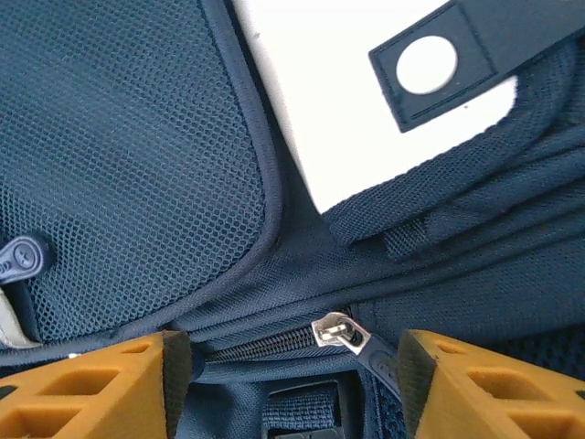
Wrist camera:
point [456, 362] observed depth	7.2 cm
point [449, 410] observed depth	6.5 cm
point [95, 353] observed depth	7.6 cm
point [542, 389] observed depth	6.3 cm
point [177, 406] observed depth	8.7 cm
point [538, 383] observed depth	6.4 cm
